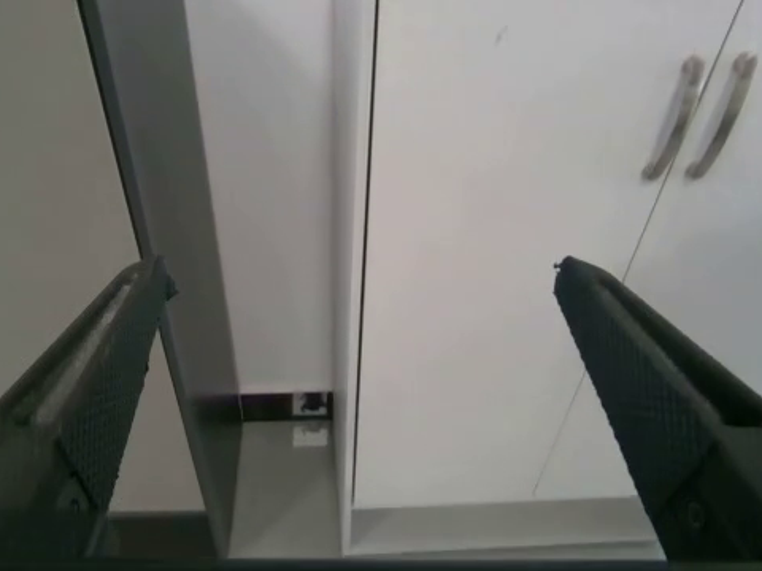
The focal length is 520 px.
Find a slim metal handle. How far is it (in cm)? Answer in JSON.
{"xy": [691, 81], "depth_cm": 36.1}
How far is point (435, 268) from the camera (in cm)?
45.5
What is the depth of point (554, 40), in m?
0.34
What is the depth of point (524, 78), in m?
0.36
